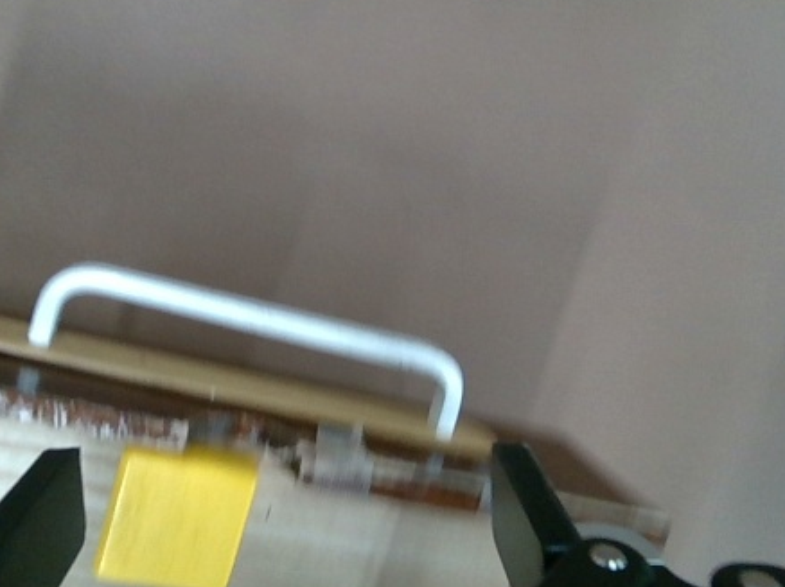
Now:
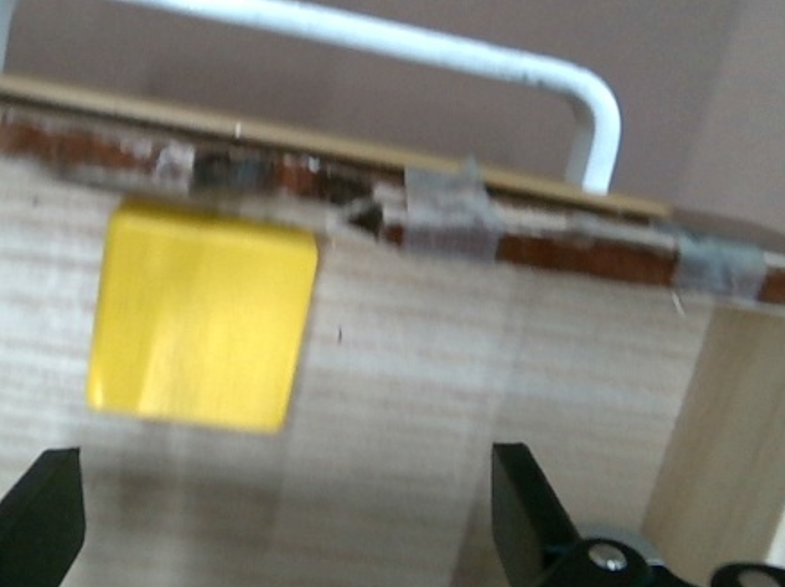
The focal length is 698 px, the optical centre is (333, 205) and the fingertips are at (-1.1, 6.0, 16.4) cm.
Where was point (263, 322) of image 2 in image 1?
[219, 522]
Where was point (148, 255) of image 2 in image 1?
[146, 478]
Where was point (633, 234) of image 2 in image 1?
[455, 482]
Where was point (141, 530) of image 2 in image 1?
out of view
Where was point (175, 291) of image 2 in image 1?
[162, 501]
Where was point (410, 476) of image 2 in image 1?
out of view
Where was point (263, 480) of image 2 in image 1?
out of view
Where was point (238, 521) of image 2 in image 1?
out of view
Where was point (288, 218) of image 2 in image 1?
[240, 447]
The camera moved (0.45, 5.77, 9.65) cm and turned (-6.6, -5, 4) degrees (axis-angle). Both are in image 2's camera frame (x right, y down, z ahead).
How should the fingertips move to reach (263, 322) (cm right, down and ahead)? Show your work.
In image 1: (219, 522)
Lens distortion: small
With the camera's turn undone = (219, 522) rotated by (6.6, 5, -4) degrees = (303, 432)
Disparity in y = 432 - 322 = 110 px
Pixels from centre = 432 - 205 = 227 px
Depth = (focal length · move down - pixels from centre · move ahead) / disparity = (698 · 5.77 - 227 · 9.65) / 110 = (4027.46 - 2190.55) / 110 = 1836.91 / 110 = 16.7 cm
Right of the camera = (x - centre x) · depth / focal length = (263 - 333) · 16.7 / 698 = -1.7 cm
Down from the camera = (y - centre y) · depth / focal length = (322 - 205) · 16.7 / 698 = 2.8 cm
From the fingertips = (right, down, depth) - fingertips = (-1.7, 2.8, 16.7) - (-1.1, 6.0, 16.4) = (-0.6, -3.2, 0.3) cm
Between the fingers? no
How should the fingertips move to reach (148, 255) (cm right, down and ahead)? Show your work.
In image 1: (146, 478)
Lens distortion: small
With the camera's turn undone = (146, 478) rotated by (6.6, 5, -4) degrees = (231, 394)
Disparity in y = 394 - 255 = 139 px
Pixels from centre = 394 - 205 = 189 px
Depth = (focal length · move down - pixels from centre · move ahead) / disparity = (698 · 5.77 - 189 · 9.65) / 139 = (4027.46 - 1823.85) / 139 = 2203.61 / 139 = 15.9 cm
Right of the camera = (x - centre x) · depth / focal length = (148 - 333) · 15.9 / 698 = -4.2 cm
Down from the camera = (y - centre y) · depth / focal length = (255 - 205) · 15.9 / 698 = 1.1 cm
From the fingertips = (right, down, depth) - fingertips = (-4.2, 1.1, 15.9) - (-1.1, 6.0, 16.4) = (-3.1, -4.9, -0.5) cm
Between the fingers? no
